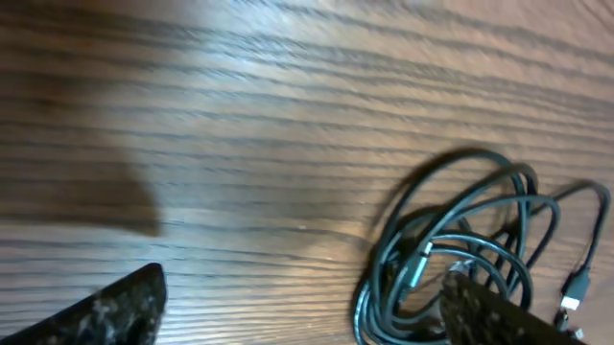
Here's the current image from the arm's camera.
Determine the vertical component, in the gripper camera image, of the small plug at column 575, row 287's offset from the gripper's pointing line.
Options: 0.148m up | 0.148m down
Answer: 0.148m down
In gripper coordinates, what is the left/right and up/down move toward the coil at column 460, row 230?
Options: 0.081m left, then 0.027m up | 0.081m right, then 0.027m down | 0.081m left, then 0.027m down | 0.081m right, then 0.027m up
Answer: 0.081m right, then 0.027m down
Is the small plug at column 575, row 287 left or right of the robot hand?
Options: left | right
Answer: right
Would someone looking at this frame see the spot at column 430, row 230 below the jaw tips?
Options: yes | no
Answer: no
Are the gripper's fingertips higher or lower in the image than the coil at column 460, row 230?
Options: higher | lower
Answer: lower
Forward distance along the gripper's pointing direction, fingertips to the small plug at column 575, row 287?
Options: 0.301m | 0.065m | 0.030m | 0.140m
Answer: 0.140m
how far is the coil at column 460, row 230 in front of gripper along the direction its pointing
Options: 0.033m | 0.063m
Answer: 0.063m
